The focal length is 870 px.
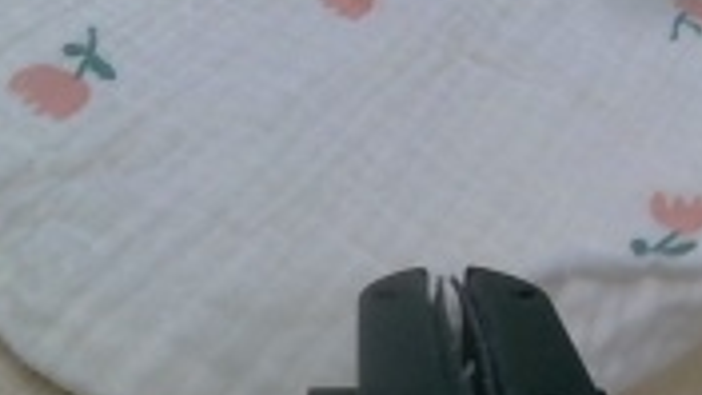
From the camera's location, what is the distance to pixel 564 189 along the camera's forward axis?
18.9 cm

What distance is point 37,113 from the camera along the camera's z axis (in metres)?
0.182

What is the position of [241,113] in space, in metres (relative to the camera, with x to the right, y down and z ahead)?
(-0.024, -0.018, 0.192)

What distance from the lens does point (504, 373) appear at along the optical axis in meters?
0.084

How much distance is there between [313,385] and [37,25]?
106 millimetres

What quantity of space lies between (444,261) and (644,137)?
0.065 meters

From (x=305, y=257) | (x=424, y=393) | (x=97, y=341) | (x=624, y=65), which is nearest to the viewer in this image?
(x=424, y=393)

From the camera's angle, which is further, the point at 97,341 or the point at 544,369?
the point at 97,341

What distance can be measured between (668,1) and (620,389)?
0.414 ft

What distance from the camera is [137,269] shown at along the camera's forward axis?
6.34 inches

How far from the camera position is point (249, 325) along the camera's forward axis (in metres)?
0.157

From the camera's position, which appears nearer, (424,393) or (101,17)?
(424,393)

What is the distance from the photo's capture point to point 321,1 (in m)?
0.222

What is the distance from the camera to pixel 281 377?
0.496 ft

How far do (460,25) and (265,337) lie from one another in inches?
4.13

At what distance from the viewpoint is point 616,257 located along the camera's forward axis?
174 mm

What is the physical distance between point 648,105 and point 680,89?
0.039 feet

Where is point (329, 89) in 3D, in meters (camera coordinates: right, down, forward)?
(-0.005, -0.024, 0.202)

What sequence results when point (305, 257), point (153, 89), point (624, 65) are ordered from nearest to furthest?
point (305, 257) < point (153, 89) < point (624, 65)

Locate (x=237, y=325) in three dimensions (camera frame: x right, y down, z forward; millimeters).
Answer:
(-21, 23, 157)

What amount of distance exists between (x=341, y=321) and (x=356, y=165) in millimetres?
40

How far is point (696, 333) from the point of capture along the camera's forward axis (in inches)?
6.65
